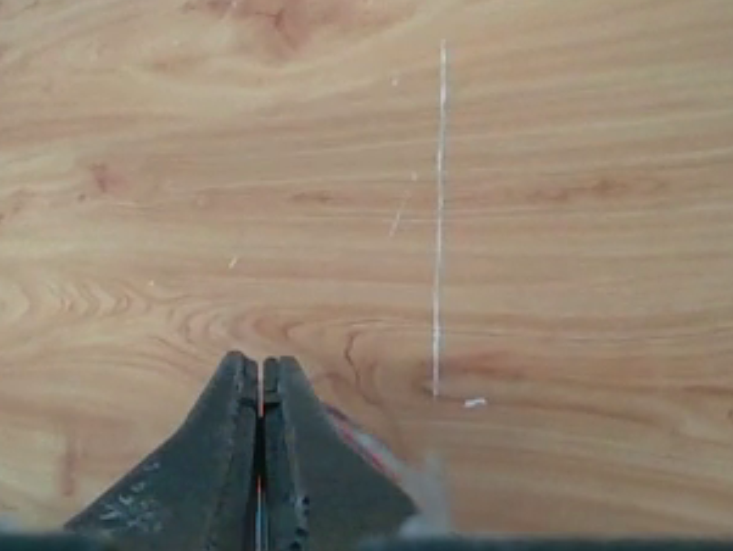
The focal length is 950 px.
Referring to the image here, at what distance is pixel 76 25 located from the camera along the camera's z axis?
2.144 feet

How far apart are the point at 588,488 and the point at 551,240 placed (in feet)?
0.324

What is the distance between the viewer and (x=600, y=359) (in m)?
0.368

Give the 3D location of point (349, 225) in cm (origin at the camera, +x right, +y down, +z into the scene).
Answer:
(-0.9, -2.4, 45.7)

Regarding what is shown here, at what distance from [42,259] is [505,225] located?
33.8cm

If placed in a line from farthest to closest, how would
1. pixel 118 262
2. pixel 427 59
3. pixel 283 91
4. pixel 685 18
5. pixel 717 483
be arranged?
1. pixel 118 262
2. pixel 283 91
3. pixel 427 59
4. pixel 685 18
5. pixel 717 483

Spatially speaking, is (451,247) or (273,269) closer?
(451,247)

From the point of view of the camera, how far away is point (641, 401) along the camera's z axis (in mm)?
355

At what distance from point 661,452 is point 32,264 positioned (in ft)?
1.395

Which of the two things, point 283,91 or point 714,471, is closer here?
point 714,471

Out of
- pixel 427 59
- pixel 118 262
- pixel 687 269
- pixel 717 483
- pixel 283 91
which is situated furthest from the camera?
pixel 118 262

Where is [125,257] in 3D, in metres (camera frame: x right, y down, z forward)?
(-0.144, -0.011, 0.556)

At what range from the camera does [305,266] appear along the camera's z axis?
0.467 m

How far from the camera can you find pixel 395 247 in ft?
1.437

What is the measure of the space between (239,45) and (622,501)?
329 mm

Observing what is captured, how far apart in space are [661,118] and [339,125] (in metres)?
0.162

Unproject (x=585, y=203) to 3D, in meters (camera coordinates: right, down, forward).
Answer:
(0.086, -0.029, 0.387)

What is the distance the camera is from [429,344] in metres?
0.414

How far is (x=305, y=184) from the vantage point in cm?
48.1

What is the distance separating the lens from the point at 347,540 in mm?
80

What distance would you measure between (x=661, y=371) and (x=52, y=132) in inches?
17.82

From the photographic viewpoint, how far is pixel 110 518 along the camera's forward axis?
8.2cm

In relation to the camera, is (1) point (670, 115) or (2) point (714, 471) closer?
(2) point (714, 471)
